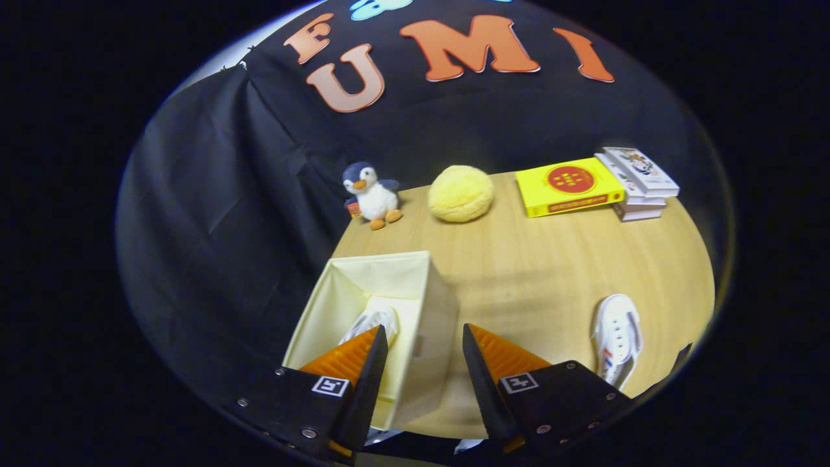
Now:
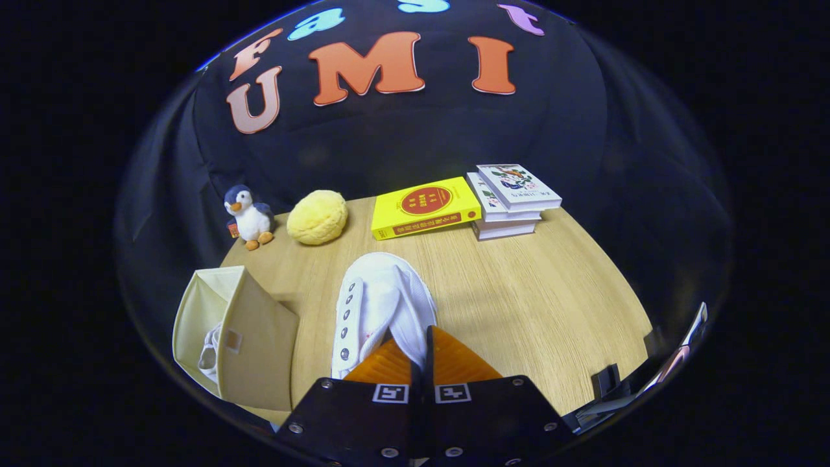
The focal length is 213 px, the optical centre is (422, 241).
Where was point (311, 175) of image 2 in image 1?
[432, 151]
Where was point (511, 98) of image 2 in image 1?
[612, 86]
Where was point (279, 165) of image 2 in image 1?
[392, 142]
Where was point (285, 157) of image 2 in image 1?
[399, 133]
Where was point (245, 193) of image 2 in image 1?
[369, 170]
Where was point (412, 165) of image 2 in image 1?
[540, 142]
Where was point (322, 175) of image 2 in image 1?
[445, 151]
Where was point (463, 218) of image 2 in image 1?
[609, 199]
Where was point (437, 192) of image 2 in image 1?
[579, 172]
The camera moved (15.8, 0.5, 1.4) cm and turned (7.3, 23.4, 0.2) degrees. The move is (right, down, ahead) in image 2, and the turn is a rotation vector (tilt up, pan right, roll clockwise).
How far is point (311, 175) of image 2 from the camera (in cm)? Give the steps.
In image 1: (432, 151)
Lens distortion: too large to triangulate
Depth ≈ 68.8 cm
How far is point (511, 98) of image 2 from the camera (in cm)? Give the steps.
In image 1: (612, 86)
Lens distortion: too large to triangulate
Depth ≈ 48.0 cm
